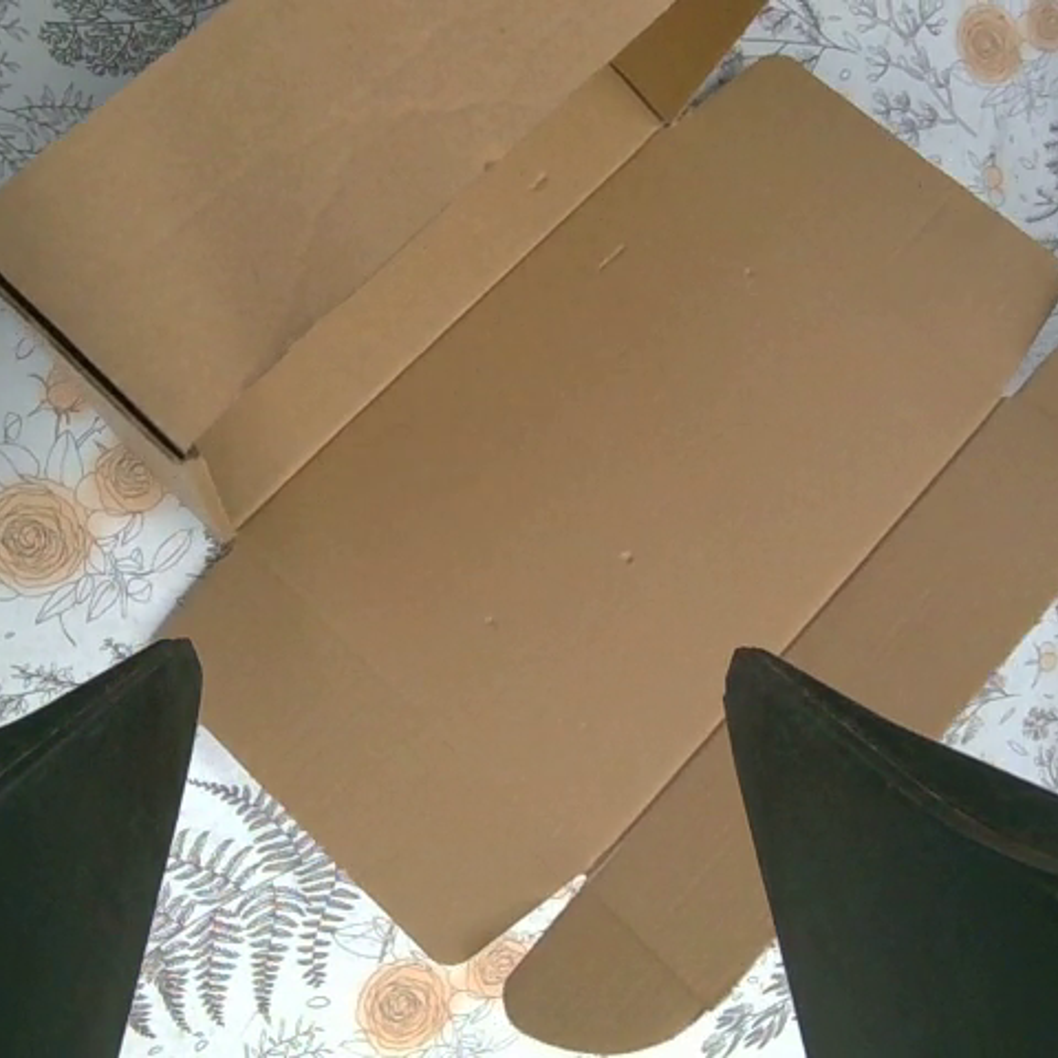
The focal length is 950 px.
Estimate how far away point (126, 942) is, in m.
0.118
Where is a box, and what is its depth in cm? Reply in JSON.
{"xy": [549, 351], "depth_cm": 37.8}
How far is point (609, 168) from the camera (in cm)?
40.1
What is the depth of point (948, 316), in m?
0.369
